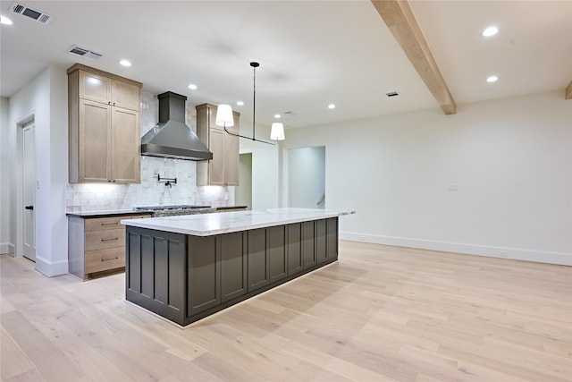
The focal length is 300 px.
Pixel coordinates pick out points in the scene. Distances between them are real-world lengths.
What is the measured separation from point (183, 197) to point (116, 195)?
3.84 ft

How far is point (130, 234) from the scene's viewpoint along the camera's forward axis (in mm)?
3000

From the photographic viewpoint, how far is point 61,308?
9.41 ft

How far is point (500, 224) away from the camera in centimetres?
519

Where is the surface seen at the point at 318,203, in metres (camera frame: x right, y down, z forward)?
(0.98, 0.37, 8.89)

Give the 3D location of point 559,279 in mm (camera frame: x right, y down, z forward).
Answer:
(3622, 1170, 3924)

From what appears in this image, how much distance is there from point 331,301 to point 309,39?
9.03 feet

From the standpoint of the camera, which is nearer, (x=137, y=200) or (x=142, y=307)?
(x=142, y=307)

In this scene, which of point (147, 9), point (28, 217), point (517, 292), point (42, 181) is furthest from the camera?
point (28, 217)

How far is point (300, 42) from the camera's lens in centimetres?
319

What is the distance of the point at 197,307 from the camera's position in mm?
2586

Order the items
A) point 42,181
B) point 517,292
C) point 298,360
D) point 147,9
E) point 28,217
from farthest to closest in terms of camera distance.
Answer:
point 28,217, point 42,181, point 517,292, point 147,9, point 298,360

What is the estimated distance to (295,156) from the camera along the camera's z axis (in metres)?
8.52

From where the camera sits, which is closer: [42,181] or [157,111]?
[42,181]

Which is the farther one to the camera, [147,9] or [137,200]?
[137,200]

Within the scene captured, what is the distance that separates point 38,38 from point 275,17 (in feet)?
8.41

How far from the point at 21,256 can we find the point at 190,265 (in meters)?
4.46

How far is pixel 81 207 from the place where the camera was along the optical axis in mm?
4176

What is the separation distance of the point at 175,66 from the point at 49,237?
2803 millimetres

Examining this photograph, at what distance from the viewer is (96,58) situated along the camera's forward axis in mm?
3627

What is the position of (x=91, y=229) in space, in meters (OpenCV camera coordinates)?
(-2.45, 0.48, 3.74)

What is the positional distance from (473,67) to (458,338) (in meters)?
3.34

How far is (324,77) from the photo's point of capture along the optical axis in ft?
13.8
